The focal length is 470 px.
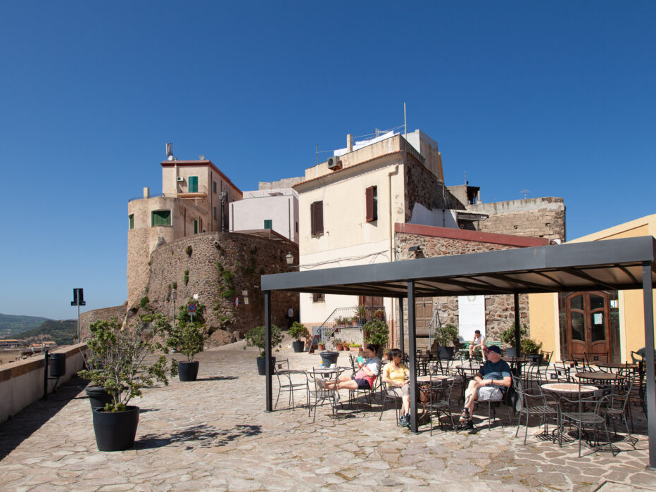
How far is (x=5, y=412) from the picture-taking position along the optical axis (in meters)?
7.83

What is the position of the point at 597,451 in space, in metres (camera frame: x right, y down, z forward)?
(3.11, 2.37, 5.35)

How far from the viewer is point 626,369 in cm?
773

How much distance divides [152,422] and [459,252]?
1086cm

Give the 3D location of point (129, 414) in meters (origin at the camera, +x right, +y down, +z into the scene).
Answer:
(-2.51, 2.14, 5.94)

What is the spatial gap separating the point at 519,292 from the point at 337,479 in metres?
6.36

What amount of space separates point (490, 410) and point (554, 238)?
60.8ft

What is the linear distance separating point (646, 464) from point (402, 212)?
540 inches

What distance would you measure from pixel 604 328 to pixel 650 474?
8816 mm

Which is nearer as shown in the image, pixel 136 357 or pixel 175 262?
pixel 136 357

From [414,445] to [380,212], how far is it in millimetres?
13431

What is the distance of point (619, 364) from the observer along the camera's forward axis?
8.30 meters

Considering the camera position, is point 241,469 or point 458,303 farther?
point 458,303

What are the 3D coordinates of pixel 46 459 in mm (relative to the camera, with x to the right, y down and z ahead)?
(-3413, 2589, 5681)

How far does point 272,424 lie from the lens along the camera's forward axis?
23.4 feet

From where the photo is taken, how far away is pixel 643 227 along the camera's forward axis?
11458mm

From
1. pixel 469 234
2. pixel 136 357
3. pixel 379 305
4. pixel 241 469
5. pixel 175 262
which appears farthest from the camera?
pixel 175 262

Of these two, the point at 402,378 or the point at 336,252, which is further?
the point at 336,252

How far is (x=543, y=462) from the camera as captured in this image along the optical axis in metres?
5.05

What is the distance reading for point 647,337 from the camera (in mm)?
4740

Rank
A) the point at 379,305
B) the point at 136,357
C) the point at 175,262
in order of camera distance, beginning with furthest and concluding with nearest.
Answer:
the point at 175,262
the point at 379,305
the point at 136,357

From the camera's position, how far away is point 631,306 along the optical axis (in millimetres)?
11554

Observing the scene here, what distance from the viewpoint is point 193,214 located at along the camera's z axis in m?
39.2
